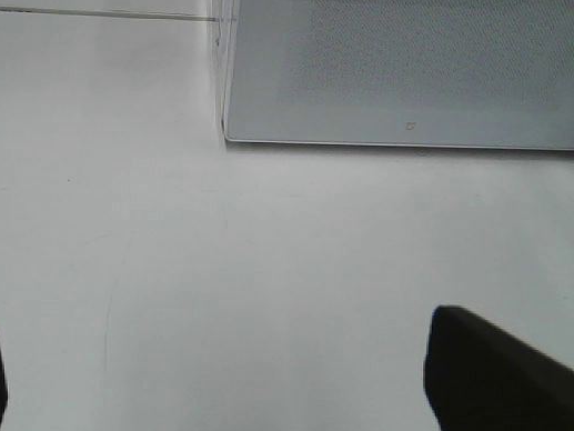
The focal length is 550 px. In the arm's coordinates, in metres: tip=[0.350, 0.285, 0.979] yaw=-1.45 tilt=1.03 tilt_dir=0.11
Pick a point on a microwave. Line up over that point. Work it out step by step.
Microwave: at (449, 72)
Where the gripper would land: below the picture
Error right in the picture ≈ 0.210 m
Error up in the picture ≈ 0.360 m
Picture right, in the arm's axes = (cos(yaw), sin(yaw)) = (cos(-1.45), sin(-1.45)) = (0.121, -0.993)
Picture up, in the arm's axes = (-sin(yaw), cos(yaw)) = (0.993, 0.121)
Move = error right * picture right + error up * picture up = 0.210 * (0.121, -0.993) + 0.360 * (0.993, 0.121) = (0.383, -0.165) m
Target = tip + move = (0.350, 0.285) + (0.383, -0.165) = (0.733, 0.120) m
Length of the move = sqrt(0.383^2 + (-0.165)^2) = 0.417 m
Lined up to begin with (within 0.02 m)? 0.417 >= 0.02, so no
